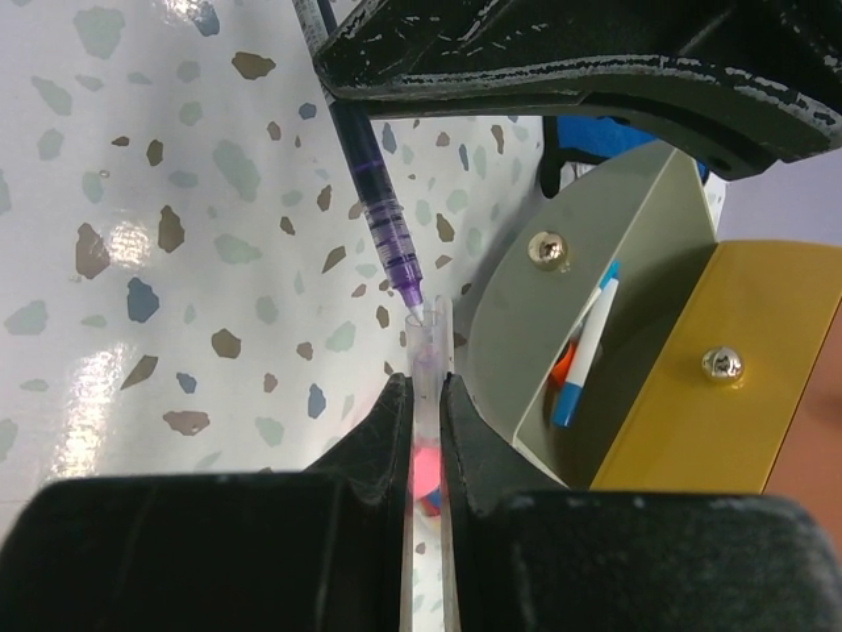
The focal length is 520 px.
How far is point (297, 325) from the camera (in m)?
0.27
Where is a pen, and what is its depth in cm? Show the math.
Pixel: (595, 325)
Edges: (558, 426), (617, 262)
Size in the image = √((617 - 558)² + (426 - 262)²) = 174 px
Real size ≈ 12.4 cm
Distance = focal length · real size / size in the image = 520 · 12.4 / 174 = 37.1 cm
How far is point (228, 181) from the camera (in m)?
0.23
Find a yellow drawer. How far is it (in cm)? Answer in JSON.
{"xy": [693, 433], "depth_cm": 28.9}
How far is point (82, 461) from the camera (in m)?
0.21
